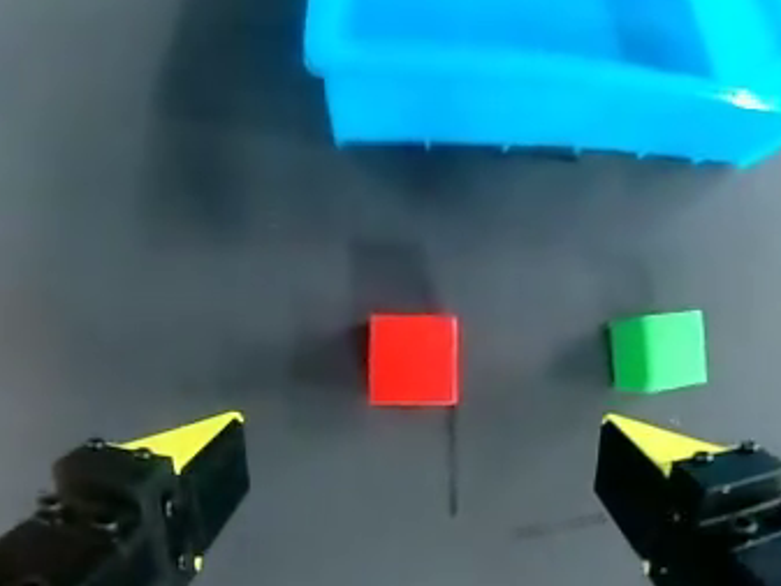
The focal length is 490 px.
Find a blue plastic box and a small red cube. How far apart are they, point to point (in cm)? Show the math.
Blue plastic box: at (538, 110), depth ≈ 17.2 cm
Small red cube: at (415, 360), depth ≈ 15.8 cm
Gap across the image ≈ 9.9 cm
Depth gap = 17.2 - 15.8 = 1.4 cm
Total distance = √(gap across the image² + depth gap²) = √(9.9² + 1.4²) = 10.0 cm
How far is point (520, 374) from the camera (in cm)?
18.7
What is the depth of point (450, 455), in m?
0.177
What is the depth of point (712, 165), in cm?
22.2
